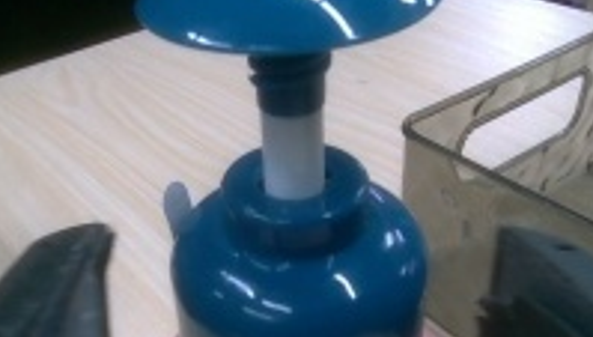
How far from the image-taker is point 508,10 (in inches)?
20.74

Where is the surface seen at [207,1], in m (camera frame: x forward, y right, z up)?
(0.067, -0.009, 0.017)

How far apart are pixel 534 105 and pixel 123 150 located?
238 mm

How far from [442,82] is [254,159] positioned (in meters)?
0.352

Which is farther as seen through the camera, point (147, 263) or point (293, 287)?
point (147, 263)

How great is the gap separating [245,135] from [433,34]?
7.41 inches

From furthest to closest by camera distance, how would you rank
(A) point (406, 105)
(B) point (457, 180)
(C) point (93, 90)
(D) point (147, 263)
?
(C) point (93, 90), (A) point (406, 105), (D) point (147, 263), (B) point (457, 180)

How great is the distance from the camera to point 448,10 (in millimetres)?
531

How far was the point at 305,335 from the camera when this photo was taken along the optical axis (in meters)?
0.082

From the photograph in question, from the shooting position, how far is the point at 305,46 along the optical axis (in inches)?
2.55

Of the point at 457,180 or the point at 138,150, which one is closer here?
the point at 457,180

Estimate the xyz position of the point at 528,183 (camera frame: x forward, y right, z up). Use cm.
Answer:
(30.4, 10.4, -0.7)

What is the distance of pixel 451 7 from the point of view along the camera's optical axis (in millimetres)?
535

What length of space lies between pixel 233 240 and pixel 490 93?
0.608 ft

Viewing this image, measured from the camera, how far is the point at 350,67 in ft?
1.471

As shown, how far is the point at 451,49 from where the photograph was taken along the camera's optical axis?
467 mm

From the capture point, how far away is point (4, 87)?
444 mm
